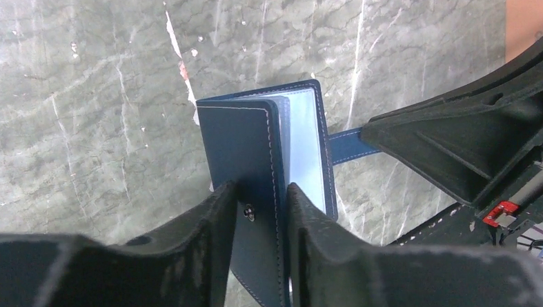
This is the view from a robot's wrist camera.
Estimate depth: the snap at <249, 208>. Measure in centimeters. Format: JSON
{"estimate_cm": 14.6}
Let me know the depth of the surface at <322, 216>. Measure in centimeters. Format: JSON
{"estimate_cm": 9.9}
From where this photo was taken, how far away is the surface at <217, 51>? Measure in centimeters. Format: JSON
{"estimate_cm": 17.6}
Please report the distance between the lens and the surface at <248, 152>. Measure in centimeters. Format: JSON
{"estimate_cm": 13.8}
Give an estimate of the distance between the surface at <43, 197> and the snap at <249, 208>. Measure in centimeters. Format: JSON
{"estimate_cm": 10.6}
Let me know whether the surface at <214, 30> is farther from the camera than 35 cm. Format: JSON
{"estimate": false}
